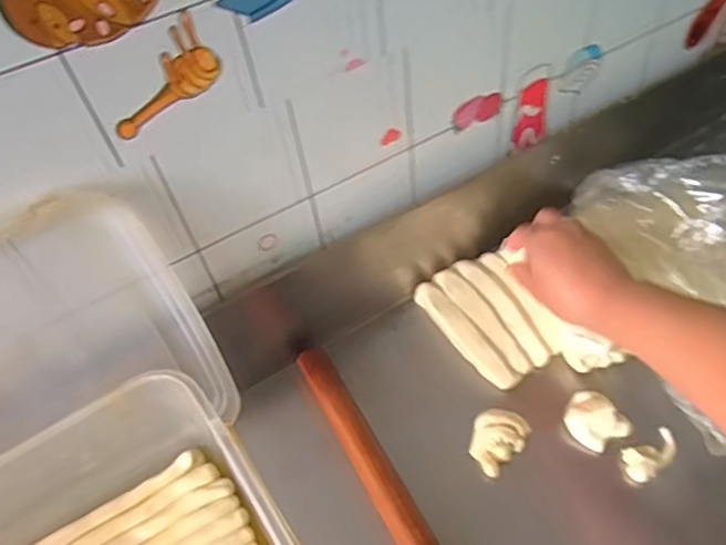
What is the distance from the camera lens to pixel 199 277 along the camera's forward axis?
517 millimetres

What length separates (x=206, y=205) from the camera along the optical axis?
18.61 inches

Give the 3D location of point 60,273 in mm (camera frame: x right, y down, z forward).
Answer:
(-205, 0, 436)

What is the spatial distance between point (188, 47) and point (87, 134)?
8.1 cm

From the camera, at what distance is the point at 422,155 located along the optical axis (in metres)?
0.558

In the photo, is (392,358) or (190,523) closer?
(190,523)

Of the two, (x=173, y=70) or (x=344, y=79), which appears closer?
(x=173, y=70)

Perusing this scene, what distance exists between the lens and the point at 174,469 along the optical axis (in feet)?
1.701

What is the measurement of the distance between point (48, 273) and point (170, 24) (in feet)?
0.614

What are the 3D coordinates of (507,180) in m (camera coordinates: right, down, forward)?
(0.153, -0.098, 0.649)

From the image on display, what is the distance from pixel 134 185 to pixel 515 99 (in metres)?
0.348

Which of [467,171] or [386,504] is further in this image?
[467,171]

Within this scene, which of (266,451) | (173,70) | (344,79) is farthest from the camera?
(266,451)

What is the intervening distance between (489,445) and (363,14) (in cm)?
34.6

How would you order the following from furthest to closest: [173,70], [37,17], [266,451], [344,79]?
[266,451] > [344,79] > [173,70] > [37,17]

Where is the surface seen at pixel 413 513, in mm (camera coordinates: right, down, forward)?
(39, 185, 476)

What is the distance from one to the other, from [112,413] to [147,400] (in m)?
0.026

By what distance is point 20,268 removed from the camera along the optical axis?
0.425 meters

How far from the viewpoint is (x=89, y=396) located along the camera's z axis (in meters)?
0.502

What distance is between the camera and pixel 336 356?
0.583 m

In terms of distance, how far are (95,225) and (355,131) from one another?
20.6 centimetres

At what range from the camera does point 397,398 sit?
0.556 meters

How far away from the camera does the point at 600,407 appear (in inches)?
19.85
